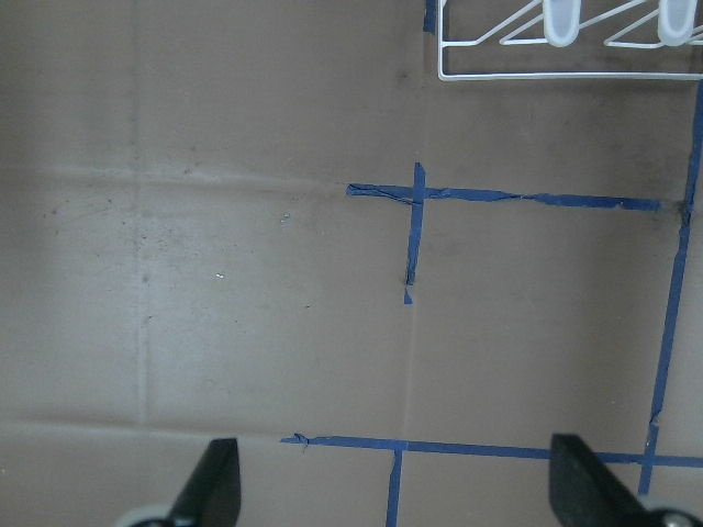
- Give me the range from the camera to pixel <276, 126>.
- 44.8 centimeters
